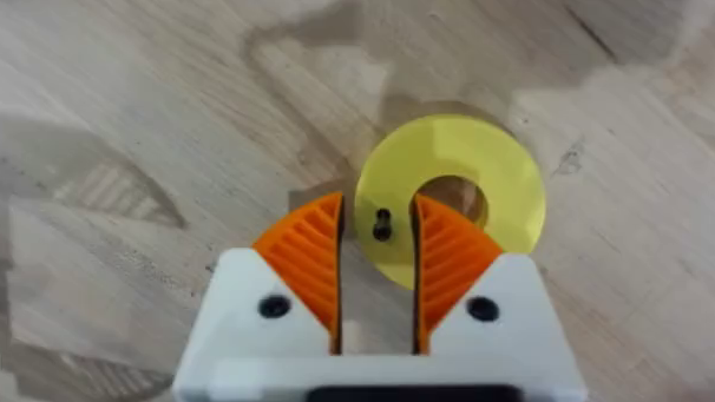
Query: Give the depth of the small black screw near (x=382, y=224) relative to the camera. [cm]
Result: Approximately 19.8cm
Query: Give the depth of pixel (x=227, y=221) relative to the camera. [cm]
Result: Approximately 23.0cm
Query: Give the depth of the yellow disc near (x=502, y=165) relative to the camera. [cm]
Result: Approximately 19.6cm
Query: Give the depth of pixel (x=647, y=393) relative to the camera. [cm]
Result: Approximately 24.7cm
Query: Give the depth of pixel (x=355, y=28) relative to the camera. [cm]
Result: Approximately 19.7cm
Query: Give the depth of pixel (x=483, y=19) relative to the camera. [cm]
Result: Approximately 19.2cm
